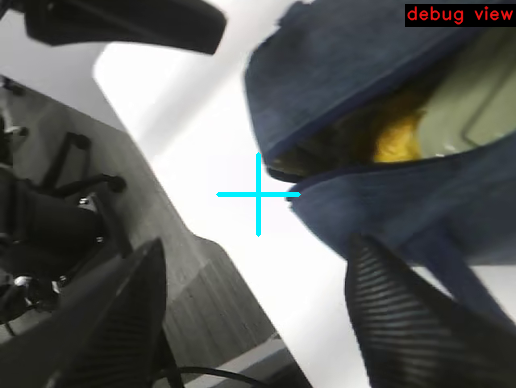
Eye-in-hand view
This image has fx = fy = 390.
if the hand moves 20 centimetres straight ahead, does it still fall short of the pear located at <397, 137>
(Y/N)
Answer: N
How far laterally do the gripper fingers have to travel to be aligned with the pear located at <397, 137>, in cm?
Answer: 10.1 right
